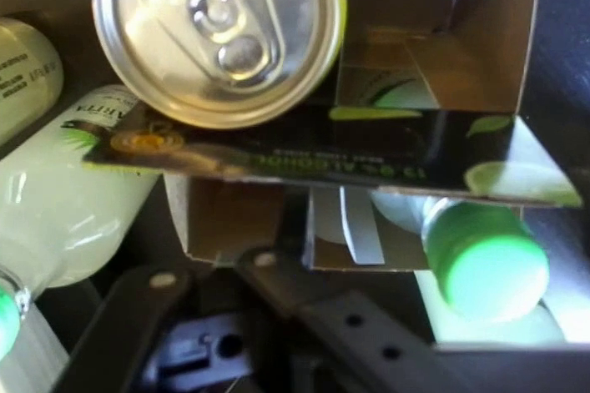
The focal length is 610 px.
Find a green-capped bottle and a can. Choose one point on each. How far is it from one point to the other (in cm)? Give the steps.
Green-capped bottle: pixel (486, 264), depth ~ 13.9 cm
Can: pixel (220, 2), depth ~ 13.9 cm
Difference in the image plane ~ 8.5 cm
Depth difference = 13.9 - 13.9 = 0.0 cm
Distance = sqrt(difference in the image plane**2 + depth difference**2) = sqrt(8.5**2 + 0.0**2) = 8.5 cm
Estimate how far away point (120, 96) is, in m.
0.270
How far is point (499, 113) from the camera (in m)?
0.183
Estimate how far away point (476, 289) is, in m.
0.141
